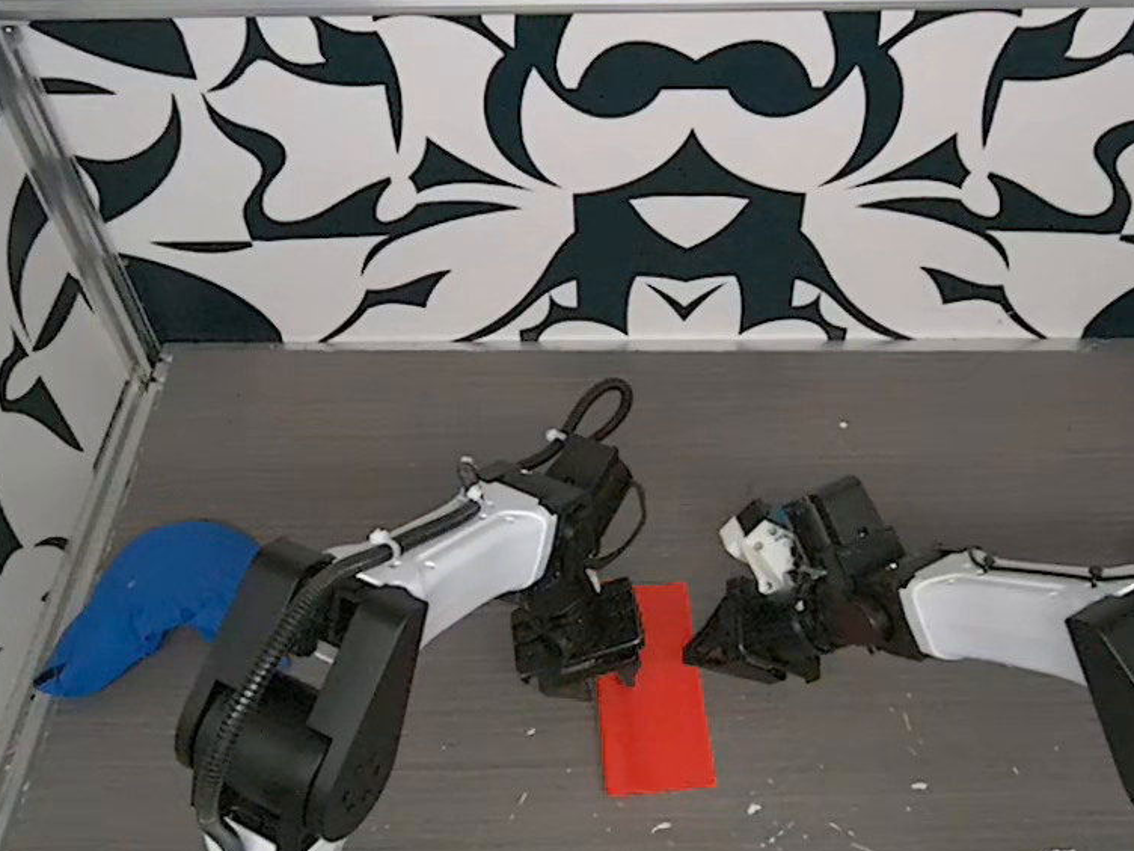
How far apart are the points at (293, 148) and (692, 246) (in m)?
0.41
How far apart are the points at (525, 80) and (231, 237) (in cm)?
36.3
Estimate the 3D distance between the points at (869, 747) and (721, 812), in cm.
13.5
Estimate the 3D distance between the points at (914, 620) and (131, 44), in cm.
82.8
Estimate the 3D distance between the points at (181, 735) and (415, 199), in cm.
70.6
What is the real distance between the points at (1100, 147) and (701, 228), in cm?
39.5
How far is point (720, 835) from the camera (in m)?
0.90
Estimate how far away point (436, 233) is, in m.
1.18
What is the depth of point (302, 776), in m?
0.54
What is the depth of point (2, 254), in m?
1.04
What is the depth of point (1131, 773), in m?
0.57
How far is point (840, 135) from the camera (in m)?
1.09
